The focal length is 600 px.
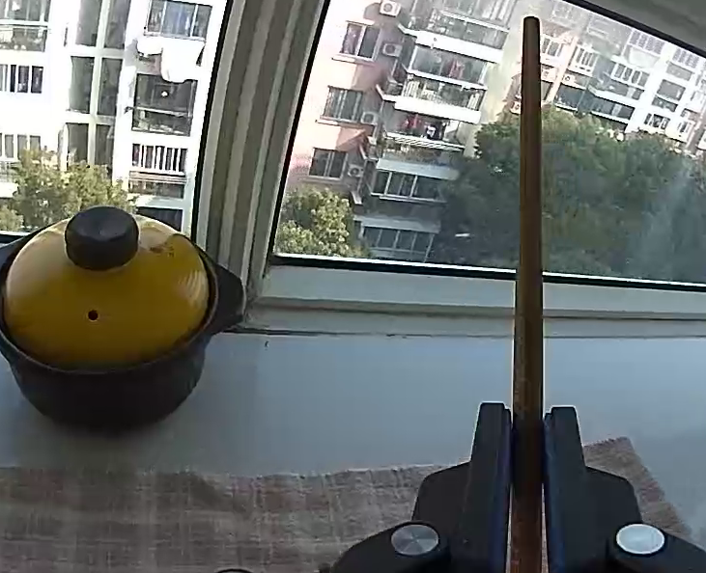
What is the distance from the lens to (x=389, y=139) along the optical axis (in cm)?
46.2

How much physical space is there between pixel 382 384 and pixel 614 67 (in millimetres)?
331

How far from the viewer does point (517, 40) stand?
423mm

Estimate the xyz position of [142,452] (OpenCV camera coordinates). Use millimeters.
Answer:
(-141, 104, 359)

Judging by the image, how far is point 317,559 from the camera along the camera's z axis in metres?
0.324

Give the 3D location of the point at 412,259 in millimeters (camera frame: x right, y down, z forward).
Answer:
(54, -25, 540)

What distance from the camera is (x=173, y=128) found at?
1.375ft

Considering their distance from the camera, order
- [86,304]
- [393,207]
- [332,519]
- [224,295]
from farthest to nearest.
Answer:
[393,207] > [224,295] > [332,519] > [86,304]

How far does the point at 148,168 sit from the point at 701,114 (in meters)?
0.510

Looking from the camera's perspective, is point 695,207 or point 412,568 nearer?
point 412,568

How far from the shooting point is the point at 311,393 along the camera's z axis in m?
0.442

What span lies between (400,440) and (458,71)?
0.922ft

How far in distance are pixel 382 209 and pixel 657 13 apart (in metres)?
0.281

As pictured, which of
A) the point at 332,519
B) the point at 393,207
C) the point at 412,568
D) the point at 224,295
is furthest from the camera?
the point at 393,207

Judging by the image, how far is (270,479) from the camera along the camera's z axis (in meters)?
0.366

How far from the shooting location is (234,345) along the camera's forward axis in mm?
462

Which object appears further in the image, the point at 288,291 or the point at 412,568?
the point at 288,291

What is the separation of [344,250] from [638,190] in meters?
0.301

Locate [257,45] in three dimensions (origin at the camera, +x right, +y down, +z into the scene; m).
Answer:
(-0.066, -0.147, 0.350)

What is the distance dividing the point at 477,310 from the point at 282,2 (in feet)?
1.082

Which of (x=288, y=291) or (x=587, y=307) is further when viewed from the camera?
(x=587, y=307)

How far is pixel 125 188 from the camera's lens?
44.3 centimetres

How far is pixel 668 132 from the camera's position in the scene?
50.4 cm
